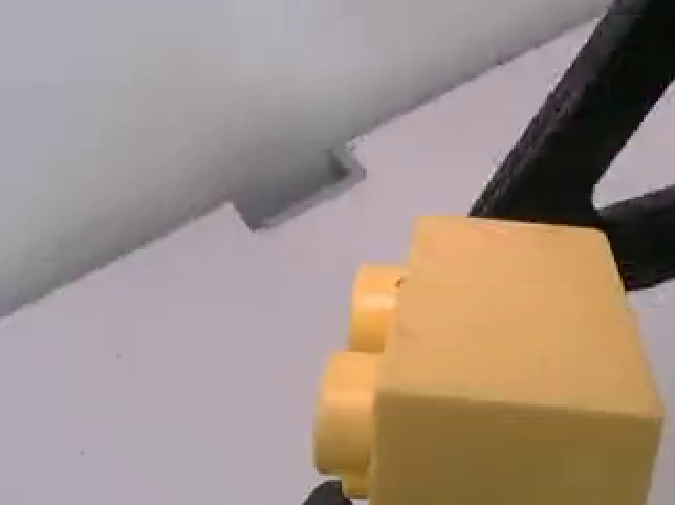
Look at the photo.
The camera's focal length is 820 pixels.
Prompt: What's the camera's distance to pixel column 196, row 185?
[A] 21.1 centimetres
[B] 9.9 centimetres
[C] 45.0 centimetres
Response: C

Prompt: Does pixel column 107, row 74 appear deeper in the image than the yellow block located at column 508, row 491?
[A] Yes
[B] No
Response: A

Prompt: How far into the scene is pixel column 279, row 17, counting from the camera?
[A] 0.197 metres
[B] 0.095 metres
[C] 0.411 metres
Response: C

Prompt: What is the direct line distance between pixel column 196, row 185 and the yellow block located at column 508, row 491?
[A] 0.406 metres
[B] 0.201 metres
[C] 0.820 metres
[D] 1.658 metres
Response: A

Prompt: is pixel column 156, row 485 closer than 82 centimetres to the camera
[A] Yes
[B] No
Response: A

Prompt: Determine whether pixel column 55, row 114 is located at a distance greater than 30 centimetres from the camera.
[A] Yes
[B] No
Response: A

